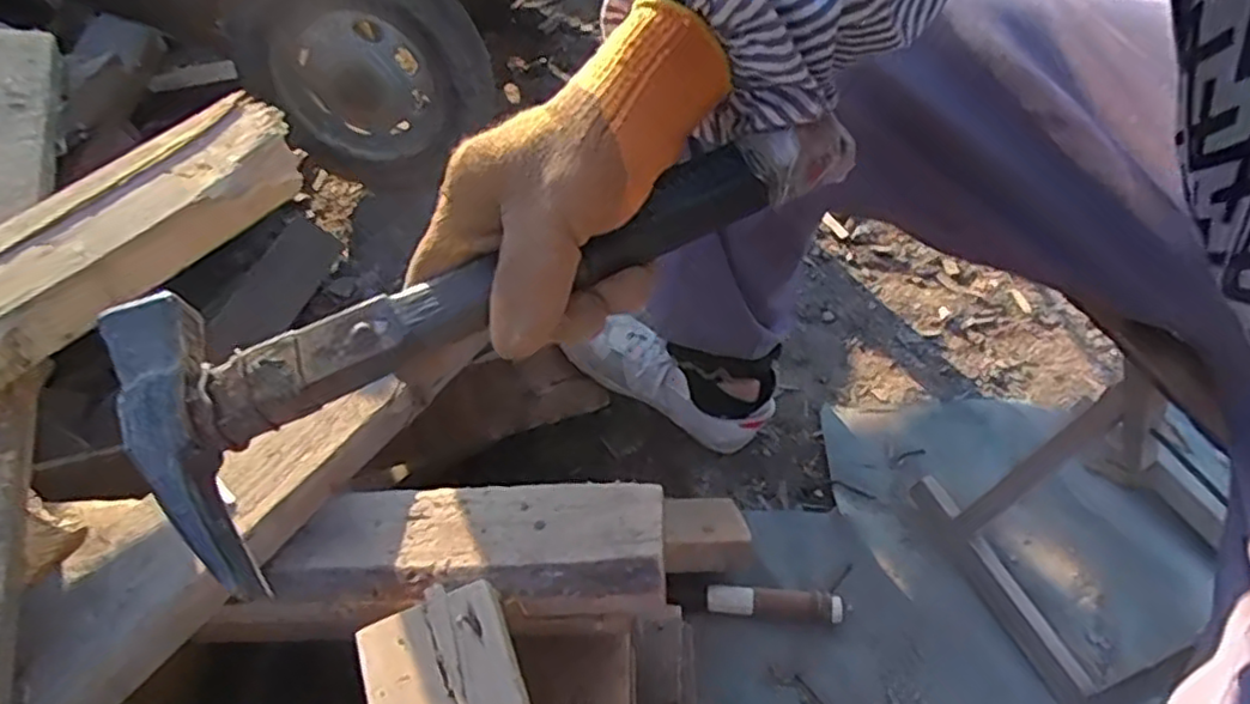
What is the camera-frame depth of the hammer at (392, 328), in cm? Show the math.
Edge pixels: (109, 357), (855, 161)
True size parallel to the image plane ≈ 33.4 cm
Size in pixels = √((855 - 109)² + (357 - 161)²) = 771 px
Focal length ≈ 760 px
Depth = focal length × true size / size in pixels = 760 × 33.4 / 771 = 32.9 cm
